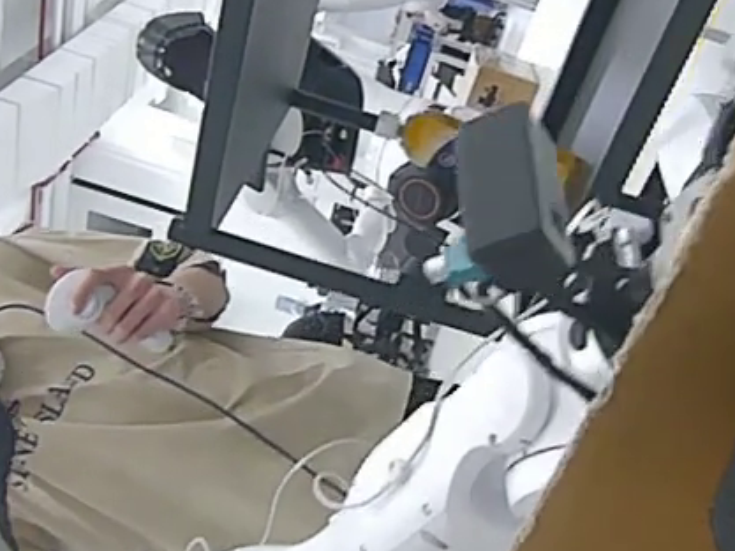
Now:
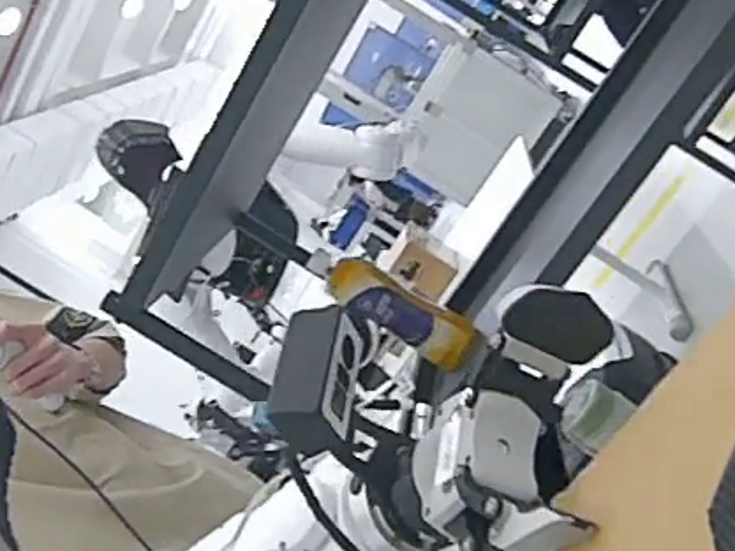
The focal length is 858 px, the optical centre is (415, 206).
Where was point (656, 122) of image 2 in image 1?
out of view
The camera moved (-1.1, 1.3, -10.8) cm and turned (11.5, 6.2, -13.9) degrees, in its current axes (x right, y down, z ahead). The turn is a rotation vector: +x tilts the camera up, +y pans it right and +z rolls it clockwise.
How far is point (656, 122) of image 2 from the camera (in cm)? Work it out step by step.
Match in image 1: out of view, so can't triangulate
Depth by eye ≈ 71.2 cm
